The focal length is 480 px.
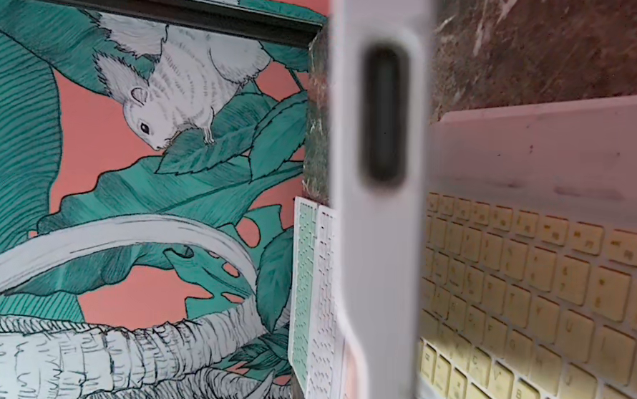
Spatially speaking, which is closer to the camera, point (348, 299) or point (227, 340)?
point (348, 299)

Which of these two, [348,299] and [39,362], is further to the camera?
[39,362]

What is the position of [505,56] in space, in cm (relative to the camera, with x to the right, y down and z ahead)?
(9.5, -6.5, 24.5)

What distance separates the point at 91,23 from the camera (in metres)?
0.734

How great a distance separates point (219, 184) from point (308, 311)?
24.8cm

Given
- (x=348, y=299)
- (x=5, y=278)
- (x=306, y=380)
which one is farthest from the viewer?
(x=5, y=278)

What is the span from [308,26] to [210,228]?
0.321 m

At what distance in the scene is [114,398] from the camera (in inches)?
29.62

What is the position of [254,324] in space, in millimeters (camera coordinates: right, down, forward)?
(-103, 196, 794)

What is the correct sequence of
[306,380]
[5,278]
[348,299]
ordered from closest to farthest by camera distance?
1. [348,299]
2. [306,380]
3. [5,278]

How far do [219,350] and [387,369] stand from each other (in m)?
0.784

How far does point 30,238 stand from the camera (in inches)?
28.42

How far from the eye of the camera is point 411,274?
4.8 centimetres

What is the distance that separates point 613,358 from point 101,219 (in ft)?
2.362

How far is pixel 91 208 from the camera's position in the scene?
2.419 ft

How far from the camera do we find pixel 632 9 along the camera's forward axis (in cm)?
17.0

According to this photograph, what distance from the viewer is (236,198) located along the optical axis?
78.1 cm

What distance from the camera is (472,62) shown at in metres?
0.276

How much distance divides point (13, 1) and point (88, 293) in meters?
0.373

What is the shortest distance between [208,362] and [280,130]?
366mm

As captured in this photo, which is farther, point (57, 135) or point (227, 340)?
point (227, 340)

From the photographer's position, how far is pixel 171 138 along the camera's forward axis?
2.486 feet

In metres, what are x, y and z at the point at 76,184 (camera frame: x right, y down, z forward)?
(-0.339, -0.013, 0.732)
